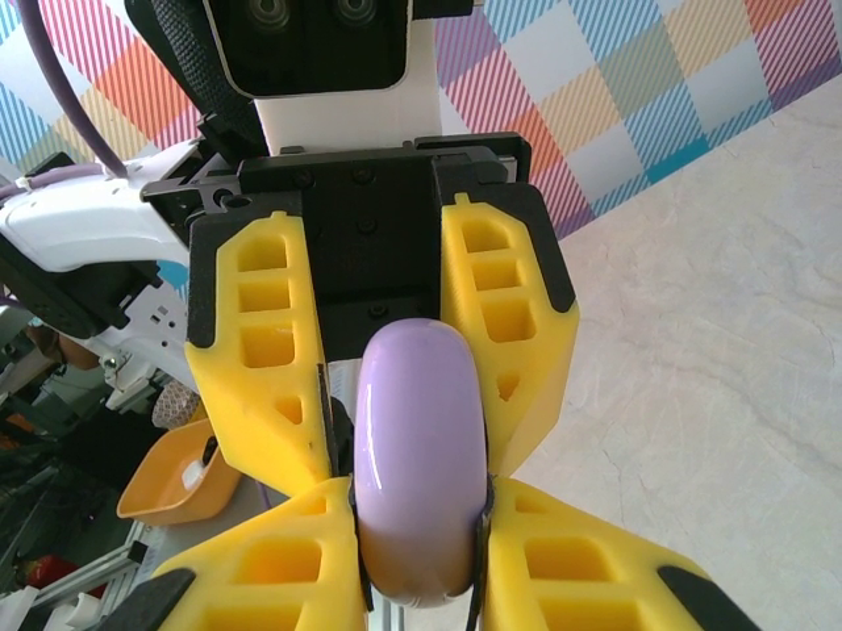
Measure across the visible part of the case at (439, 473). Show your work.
Real size ≈ 2.0 cm
Opposite edges: (354, 473), (490, 473)
Size in the image = 490 - 354 = 136 px
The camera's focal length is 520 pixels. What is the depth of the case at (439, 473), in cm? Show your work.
Distance = focal length · real size / size in the image = 520 · 2.0 / 136 = 7.6 cm
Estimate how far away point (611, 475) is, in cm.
44.7
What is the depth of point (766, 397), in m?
0.413
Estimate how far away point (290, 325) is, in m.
0.106
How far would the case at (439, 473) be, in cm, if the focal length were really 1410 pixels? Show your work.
Distance = focal length · real size / size in the image = 1410 · 2.0 / 136 = 20.7 cm
